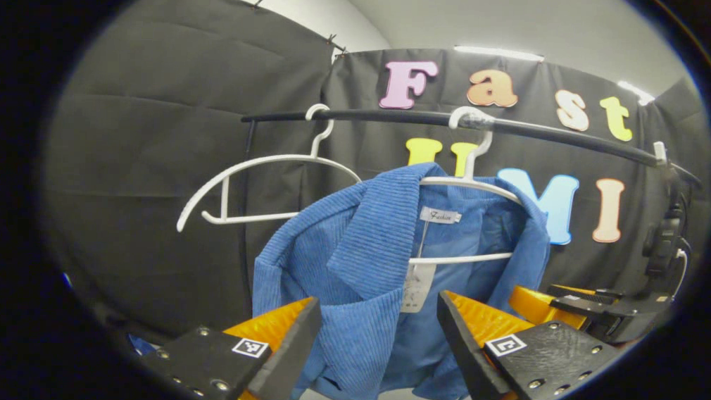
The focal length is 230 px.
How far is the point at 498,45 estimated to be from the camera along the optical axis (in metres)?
1.685

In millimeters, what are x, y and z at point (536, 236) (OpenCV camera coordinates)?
(212, 56, 200)

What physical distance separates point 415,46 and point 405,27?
433mm

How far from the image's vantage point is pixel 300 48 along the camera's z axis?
3.288 ft

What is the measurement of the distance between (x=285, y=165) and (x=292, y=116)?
28.59 inches

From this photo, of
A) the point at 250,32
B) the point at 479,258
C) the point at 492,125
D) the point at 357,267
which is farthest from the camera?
the point at 250,32

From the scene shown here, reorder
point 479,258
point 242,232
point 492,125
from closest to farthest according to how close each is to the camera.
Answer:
point 492,125
point 479,258
point 242,232

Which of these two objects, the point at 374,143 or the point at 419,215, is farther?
the point at 374,143

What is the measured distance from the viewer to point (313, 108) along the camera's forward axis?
32.9 cm

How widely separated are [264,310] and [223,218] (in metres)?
0.134

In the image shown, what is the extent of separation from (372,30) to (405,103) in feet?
6.362

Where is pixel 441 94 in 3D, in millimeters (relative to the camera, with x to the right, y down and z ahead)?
(404, -568, 905)

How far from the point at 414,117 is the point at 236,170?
236 mm

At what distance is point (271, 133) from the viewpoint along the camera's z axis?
0.991 meters

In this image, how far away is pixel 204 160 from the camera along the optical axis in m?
0.763

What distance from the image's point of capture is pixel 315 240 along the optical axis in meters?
0.201

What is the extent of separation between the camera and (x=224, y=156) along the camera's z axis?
2.730ft

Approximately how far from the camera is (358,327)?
6.14 inches

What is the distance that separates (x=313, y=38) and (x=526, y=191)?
4.945 ft

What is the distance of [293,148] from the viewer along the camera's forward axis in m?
1.088

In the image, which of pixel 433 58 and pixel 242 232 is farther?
pixel 433 58

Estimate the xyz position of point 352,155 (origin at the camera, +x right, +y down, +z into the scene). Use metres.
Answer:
(-0.018, -0.245, 1.071)

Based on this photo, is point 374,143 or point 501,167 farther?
point 374,143
